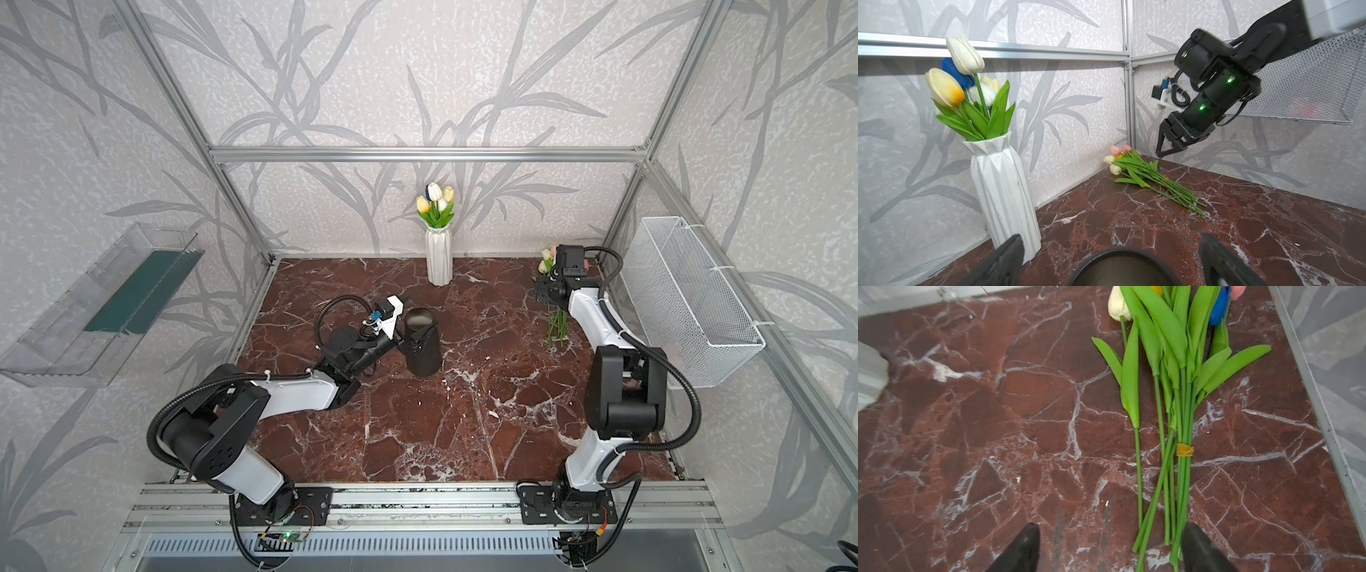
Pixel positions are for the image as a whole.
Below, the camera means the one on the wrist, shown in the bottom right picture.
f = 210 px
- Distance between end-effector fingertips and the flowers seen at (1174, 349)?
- around 7.4 in
